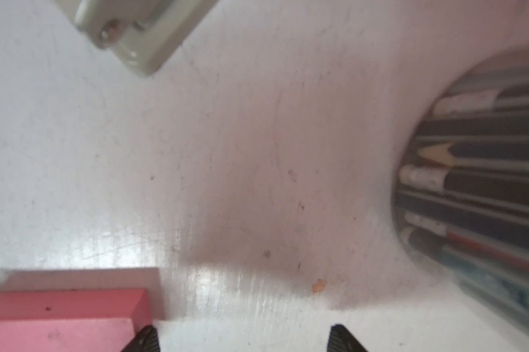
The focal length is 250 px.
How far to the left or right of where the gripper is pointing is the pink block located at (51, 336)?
7.0 cm left to line up with the pink block located at (51, 336).

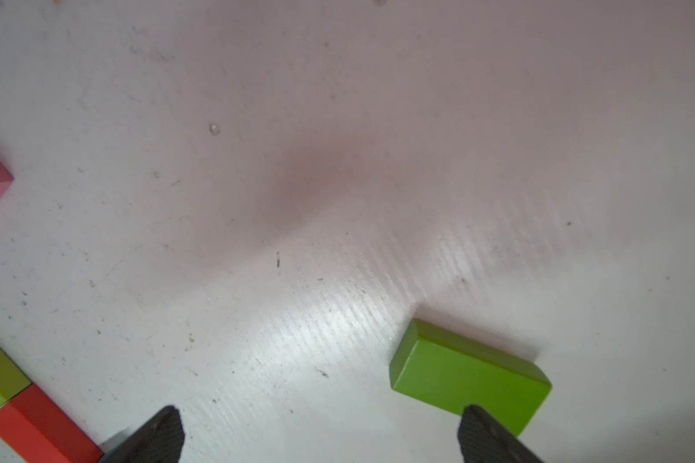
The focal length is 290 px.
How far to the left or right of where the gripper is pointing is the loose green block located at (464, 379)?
6.0 cm right to line up with the loose green block located at (464, 379).

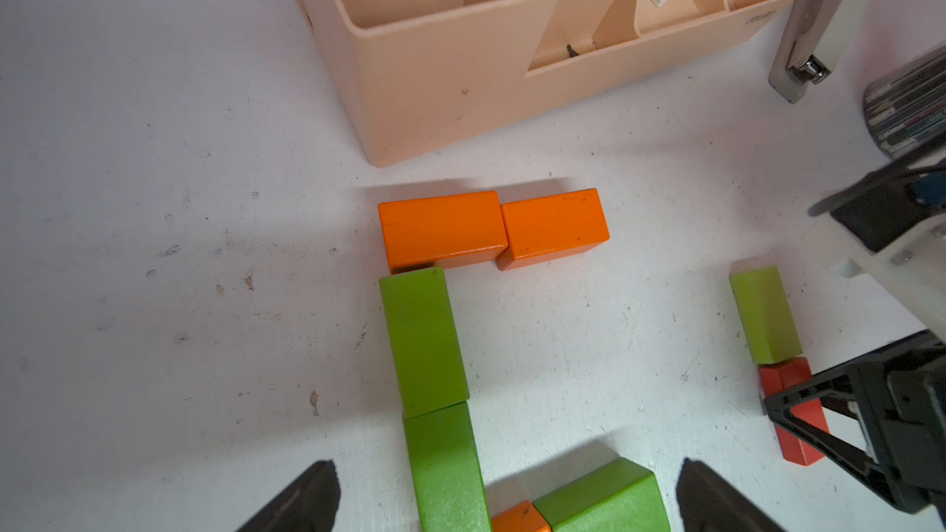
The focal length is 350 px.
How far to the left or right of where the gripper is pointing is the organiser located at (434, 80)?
2.8 cm left to line up with the organiser located at (434, 80).

